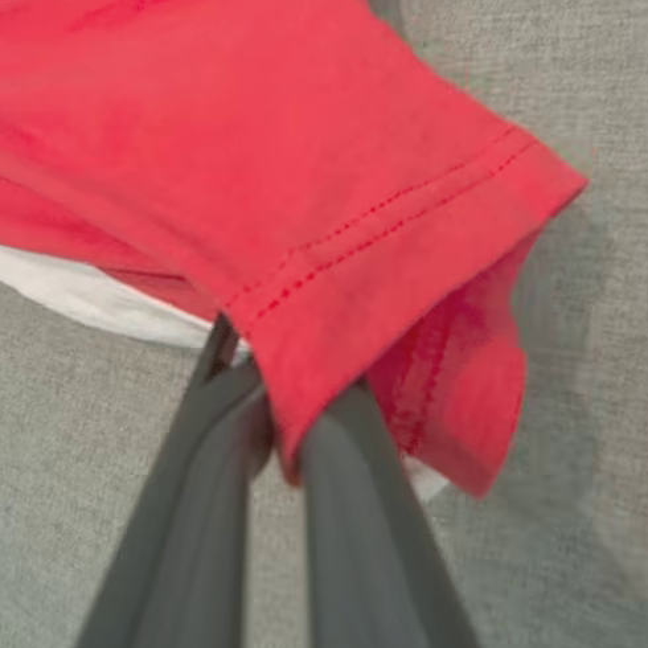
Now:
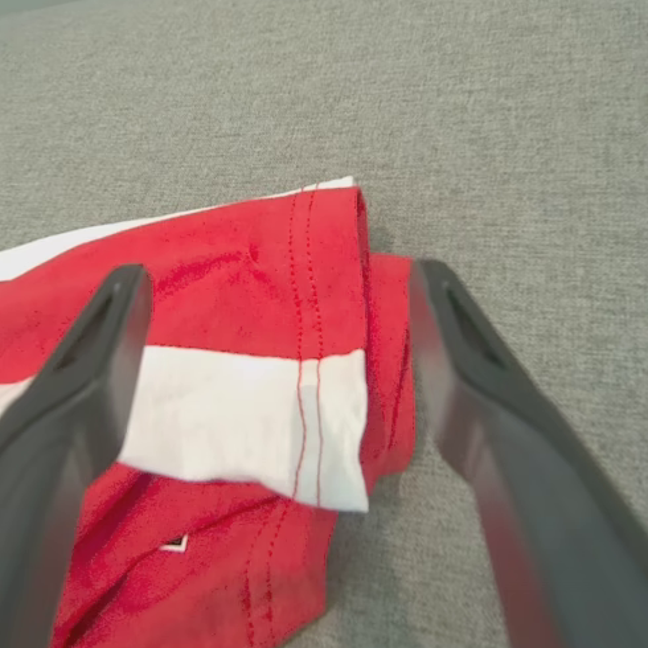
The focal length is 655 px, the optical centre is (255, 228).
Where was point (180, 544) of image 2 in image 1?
moved
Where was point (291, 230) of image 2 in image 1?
moved
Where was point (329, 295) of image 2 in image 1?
moved
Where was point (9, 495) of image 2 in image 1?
on the gripper
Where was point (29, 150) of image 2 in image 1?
out of view
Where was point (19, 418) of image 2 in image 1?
on the gripper
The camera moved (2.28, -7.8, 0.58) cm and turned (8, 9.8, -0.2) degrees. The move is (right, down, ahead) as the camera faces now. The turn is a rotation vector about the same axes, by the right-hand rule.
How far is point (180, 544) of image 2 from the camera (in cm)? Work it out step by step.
Same point in image 1: it moved, so can't triangulate
Depth by eye: about 16.7 cm
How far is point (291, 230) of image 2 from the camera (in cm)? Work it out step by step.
Same point in image 1: it moved, so can't triangulate
Depth by eye: about 18.1 cm
